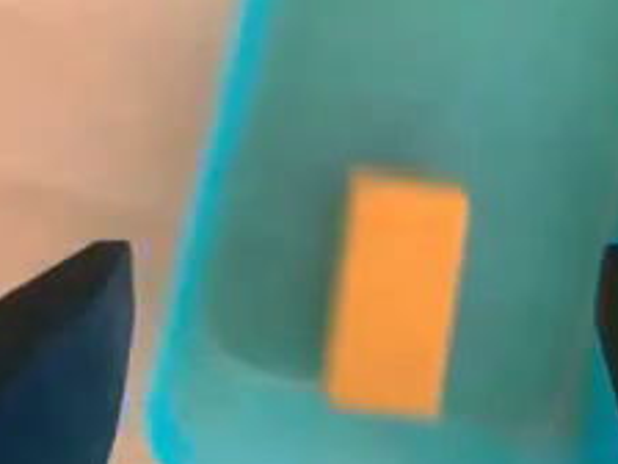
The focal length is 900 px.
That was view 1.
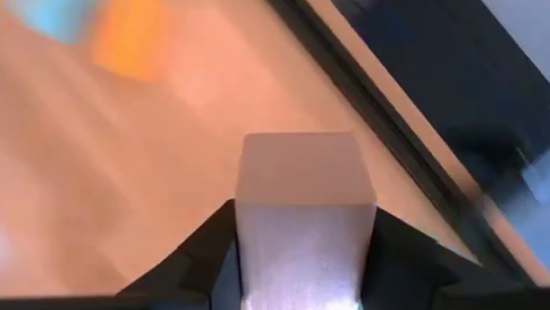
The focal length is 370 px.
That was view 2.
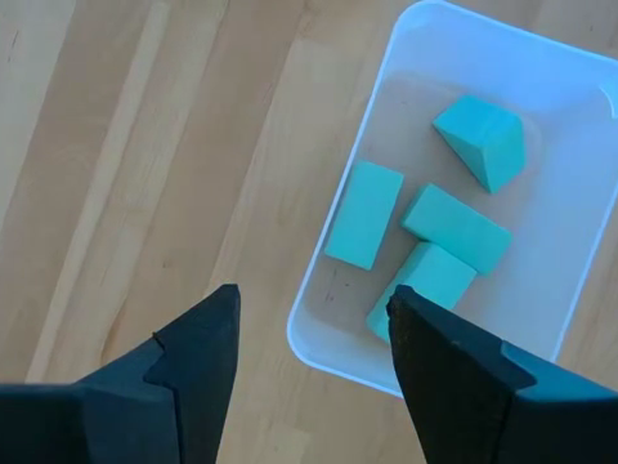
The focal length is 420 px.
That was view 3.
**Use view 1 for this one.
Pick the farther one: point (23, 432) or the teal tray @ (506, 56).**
The teal tray @ (506, 56).

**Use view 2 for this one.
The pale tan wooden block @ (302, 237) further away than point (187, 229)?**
Nope.

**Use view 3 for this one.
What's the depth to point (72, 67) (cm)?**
26.2 centimeters.

